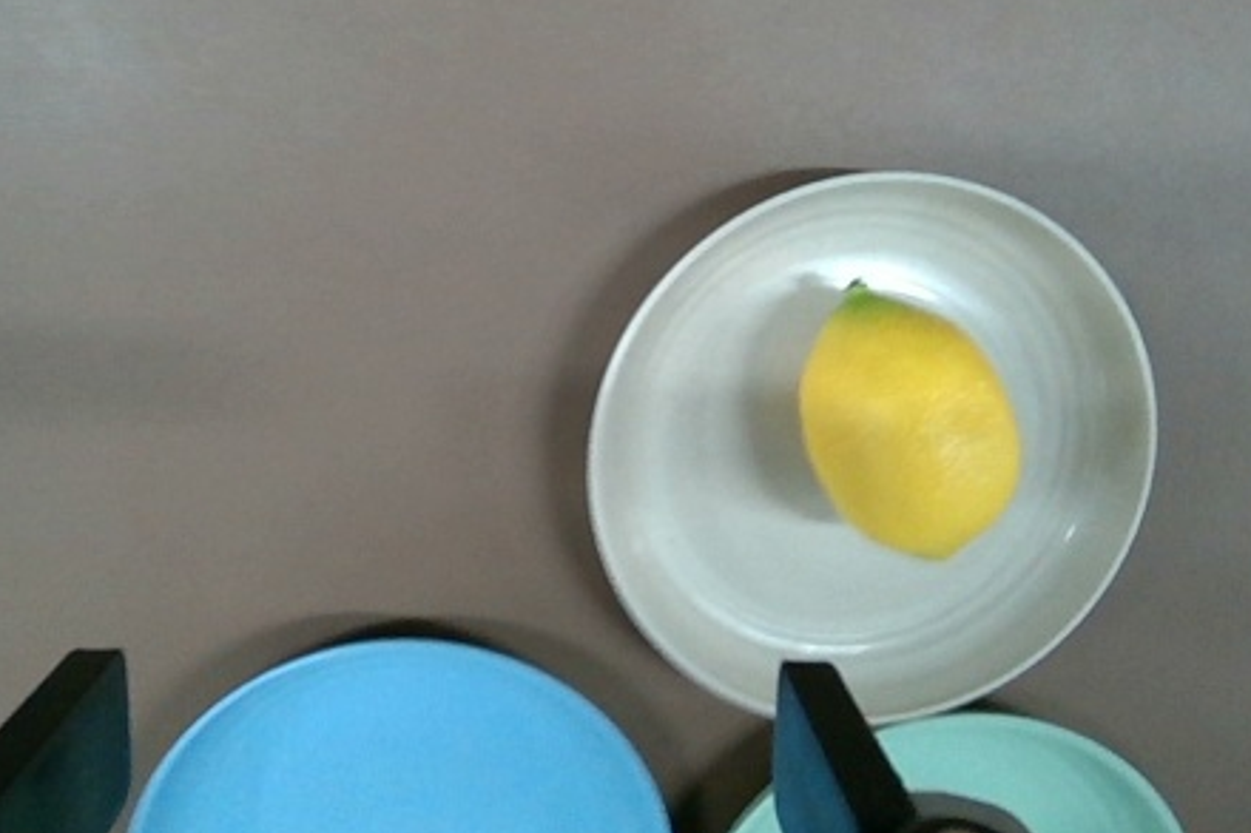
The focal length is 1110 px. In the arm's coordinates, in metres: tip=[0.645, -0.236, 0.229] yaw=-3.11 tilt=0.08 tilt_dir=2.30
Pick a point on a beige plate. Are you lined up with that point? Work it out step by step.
Beige plate: at (686, 516)
Where the gripper would land: (461, 377)
Offset right in the picture ~ 0.078 m
Offset up in the picture ~ -0.052 m
Picture right, in the arm's axes = (cos(yaw), sin(yaw)) = (cos(-3.11), sin(-3.11)) = (-1.000, -0.032)
Picture up, in the arm's axes = (-sin(yaw), cos(yaw)) = (0.032, -1.000)
Move = offset right * picture right + offset up * picture up = 0.078 * (-1.000, -0.032) + (-0.052) * (0.032, -1.000) = (-0.080, 0.050) m
New position = tip + move = (0.645, -0.236) + (-0.080, 0.050) = (0.565, -0.186) m
Length of the move = sqrt((-0.080)**2 + 0.050**2) = 0.094 m
Lined up (within 0.02 m)? 0.094 >= 0.02, so no
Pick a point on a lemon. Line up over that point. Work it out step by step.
Lemon: at (908, 425)
Where the gripper would land: (461, 377)
Offset right in the picture ~ 0.136 m
Offset up in the picture ~ -0.005 m
Picture right, in the arm's axes = (cos(yaw), sin(yaw)) = (cos(-3.11), sin(-3.11)) = (-1.000, -0.032)
Picture up, in the arm's axes = (-sin(yaw), cos(yaw)) = (0.032, -1.000)
Move = offset right * picture right + offset up * picture up = 0.136 * (-1.000, -0.032) + (-0.005) * (0.032, -1.000) = (-0.136, 0.001) m
New position = tip + move = (0.645, -0.236) + (-0.136, 0.001) = (0.509, -0.235) m
Length of the move = sqrt((-0.136)**2 + 0.001**2) = 0.136 m
Lined up already (within 0.02 m)? 0.136 >= 0.02, so no
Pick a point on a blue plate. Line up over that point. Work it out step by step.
Blue plate: at (405, 825)
Where the gripper would land: (461, 377)
Offset right in the picture ~ -0.025 m
Offset up in the picture ~ -0.169 m
Picture right, in the arm's axes = (cos(yaw), sin(yaw)) = (cos(-3.11), sin(-3.11)) = (-1.000, -0.032)
Picture up, in the arm's axes = (-sin(yaw), cos(yaw)) = (0.032, -1.000)
Move = offset right * picture right + offset up * picture up = -0.025 * (-1.000, -0.032) + (-0.169) * (0.032, -1.000) = (0.020, 0.170) m
New position = tip + move = (0.645, -0.236) + (0.020, 0.170) = (0.665, -0.066) m
Length of the move = sqrt(0.020**2 + 0.170**2) = 0.171 m
Lined up already (within 0.02 m)? 0.171 >= 0.02, so no
